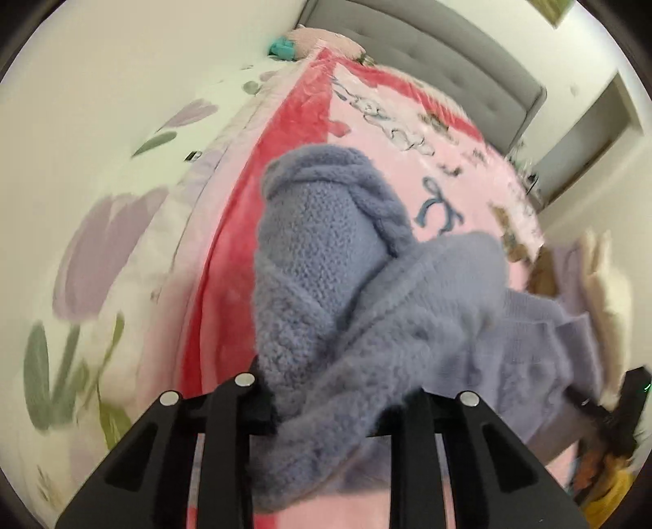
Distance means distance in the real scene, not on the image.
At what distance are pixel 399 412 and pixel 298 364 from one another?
0.120 feet

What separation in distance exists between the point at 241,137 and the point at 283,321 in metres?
0.40

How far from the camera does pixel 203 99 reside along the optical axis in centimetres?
47.6

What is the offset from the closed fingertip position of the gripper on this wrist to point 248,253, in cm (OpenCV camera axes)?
(-8.6, -5.9, 15.6)

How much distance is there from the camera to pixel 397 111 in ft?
2.31

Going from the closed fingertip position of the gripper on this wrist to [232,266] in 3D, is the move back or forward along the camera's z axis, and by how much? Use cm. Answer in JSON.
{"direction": "forward", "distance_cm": 14.1}

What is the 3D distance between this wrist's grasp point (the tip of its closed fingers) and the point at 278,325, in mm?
51

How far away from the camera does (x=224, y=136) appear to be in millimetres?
385

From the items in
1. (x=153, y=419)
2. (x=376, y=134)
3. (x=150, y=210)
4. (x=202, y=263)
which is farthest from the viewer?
(x=376, y=134)

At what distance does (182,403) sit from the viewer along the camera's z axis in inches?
2.48

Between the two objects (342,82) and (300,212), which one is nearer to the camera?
(300,212)

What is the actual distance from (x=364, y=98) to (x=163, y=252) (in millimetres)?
743

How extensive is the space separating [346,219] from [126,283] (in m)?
0.28

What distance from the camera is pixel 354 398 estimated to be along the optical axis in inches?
2.57

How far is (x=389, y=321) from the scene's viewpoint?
3.23 inches

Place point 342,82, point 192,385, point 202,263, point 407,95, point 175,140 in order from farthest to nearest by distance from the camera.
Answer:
point 407,95 → point 342,82 → point 175,140 → point 202,263 → point 192,385

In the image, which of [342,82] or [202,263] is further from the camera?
[342,82]

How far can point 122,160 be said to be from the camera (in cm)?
32.8

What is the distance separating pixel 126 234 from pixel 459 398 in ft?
1.30

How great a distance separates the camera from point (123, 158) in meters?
0.33

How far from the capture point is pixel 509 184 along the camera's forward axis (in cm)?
84.2

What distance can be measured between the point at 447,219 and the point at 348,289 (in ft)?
1.56

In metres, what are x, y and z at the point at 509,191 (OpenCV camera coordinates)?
(0.778, -0.346, 0.787)

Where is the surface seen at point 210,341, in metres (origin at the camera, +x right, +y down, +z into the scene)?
(-0.112, 0.067, 0.230)

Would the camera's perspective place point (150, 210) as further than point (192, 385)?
Yes

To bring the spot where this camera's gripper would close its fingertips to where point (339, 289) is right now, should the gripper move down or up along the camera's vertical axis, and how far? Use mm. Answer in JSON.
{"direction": "up", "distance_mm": 29}

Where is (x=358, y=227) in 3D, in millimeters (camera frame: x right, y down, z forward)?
(14, -18, 96)
